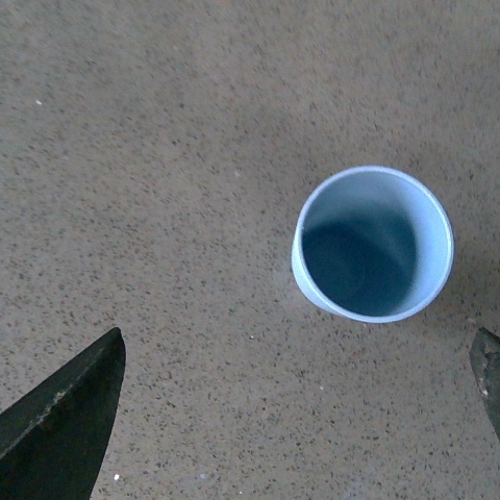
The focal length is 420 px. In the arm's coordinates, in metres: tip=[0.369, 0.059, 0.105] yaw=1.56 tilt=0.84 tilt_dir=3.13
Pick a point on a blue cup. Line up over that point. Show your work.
Blue cup: pixel (372, 244)
Going straight down, the gripper lands at: (260, 375)
Error right in the image ≈ 0.076 m
Error up in the image ≈ 0.089 m
Image right, in the arm's axes = (cos(yaw), sin(yaw)) = (cos(1.56), sin(1.56)) = (0.011, 1.000)
Image up, in the arm's axes = (-sin(yaw), cos(yaw)) = (-1.000, 0.011)
Move = error right × image right + error up × image up = 0.076 × (0.011, 1.000) + 0.089 × (-1.000, 0.011) = (-0.088, 0.077) m
Target = tip + move = (0.369, 0.059) + (-0.088, 0.077) = (0.281, 0.136) m
Distance to move = √((-0.088)² + 0.077²) = 0.117 m
Already lined up (within 0.02 m)? 0.117 ≥ 0.02, so no
